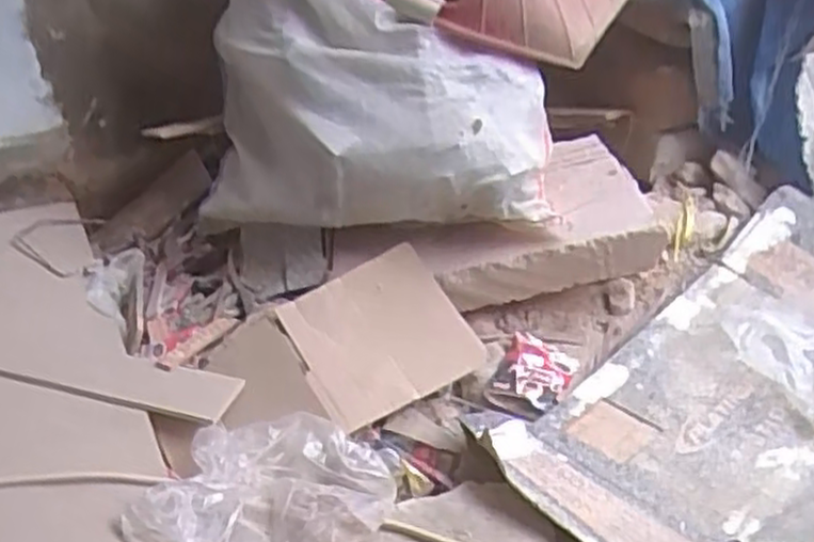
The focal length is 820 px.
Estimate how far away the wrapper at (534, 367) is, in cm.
98.4
